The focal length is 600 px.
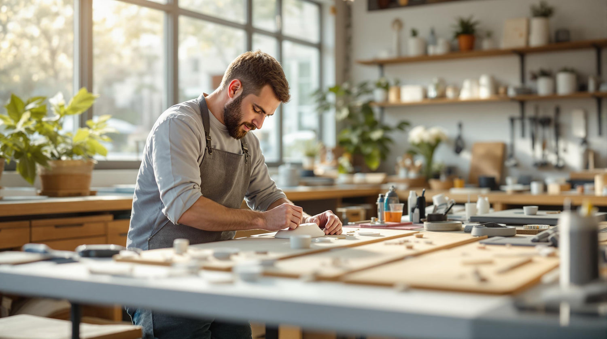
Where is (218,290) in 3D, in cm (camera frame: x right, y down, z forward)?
(-15, 22, 108)

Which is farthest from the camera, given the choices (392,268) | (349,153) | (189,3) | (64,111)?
(349,153)

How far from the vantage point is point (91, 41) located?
3965 mm

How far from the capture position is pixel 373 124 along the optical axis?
19.6 ft

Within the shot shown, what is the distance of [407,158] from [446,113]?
2.15 feet

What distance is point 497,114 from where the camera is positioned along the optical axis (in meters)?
5.70

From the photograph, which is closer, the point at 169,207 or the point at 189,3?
the point at 169,207

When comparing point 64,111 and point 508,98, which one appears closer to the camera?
point 64,111

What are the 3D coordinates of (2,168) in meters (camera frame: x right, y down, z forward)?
(-1.49, -0.01, 2.96)

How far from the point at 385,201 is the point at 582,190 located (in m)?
2.62

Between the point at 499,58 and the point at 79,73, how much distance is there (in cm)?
377

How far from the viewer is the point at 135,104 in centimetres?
440

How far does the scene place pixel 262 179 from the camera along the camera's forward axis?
2.40 m

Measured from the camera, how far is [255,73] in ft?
6.89

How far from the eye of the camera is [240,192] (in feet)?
7.52

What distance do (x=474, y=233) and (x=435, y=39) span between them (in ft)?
13.7

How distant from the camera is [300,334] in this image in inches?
92.6

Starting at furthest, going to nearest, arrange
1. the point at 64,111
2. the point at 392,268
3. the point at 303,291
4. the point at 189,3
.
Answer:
the point at 189,3 > the point at 64,111 > the point at 392,268 > the point at 303,291

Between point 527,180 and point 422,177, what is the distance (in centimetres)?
93

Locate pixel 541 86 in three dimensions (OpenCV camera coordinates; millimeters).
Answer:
(2097, -731, 5266)

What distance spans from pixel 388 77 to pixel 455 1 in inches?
38.8

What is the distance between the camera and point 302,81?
6328 millimetres

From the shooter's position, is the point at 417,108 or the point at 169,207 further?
the point at 417,108
